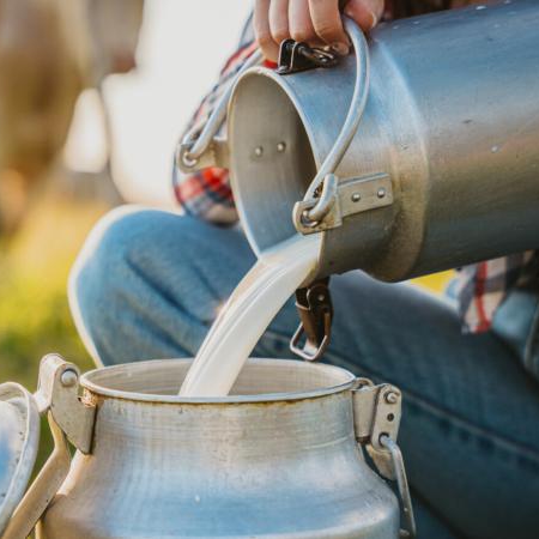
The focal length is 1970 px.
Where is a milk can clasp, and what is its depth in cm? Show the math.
Pixel: (313, 321)
Opposite edges: (308, 361), (320, 279)
Apparent size = sqrt((320 - 308)**2 + (361 - 279)**2) = 83 px
Physical size ~ 5.3 cm
Depth = focal length * physical size / apparent size = 1970 * 5.3 / 83 = 125.8 cm
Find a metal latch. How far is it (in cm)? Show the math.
Pixel: (341, 201)
Opposite edges: (294, 219), (391, 181)
Apparent size = sqrt((391 - 294)**2 + (219 - 181)**2) = 104 px
Physical size ~ 6.2 cm
Depth = focal length * physical size / apparent size = 1970 * 6.2 / 104 = 117.4 cm
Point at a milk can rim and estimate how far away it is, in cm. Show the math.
Pixel: (220, 399)
Opposite edges: (82, 385), (355, 382)
Apparent size = sqrt((355 - 82)**2 + (385 - 382)**2) = 273 px
Physical size ~ 16.3 cm
Depth = focal length * physical size / apparent size = 1970 * 16.3 / 273 = 117.6 cm
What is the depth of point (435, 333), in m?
1.46
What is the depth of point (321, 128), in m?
1.18
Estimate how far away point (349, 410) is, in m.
1.17
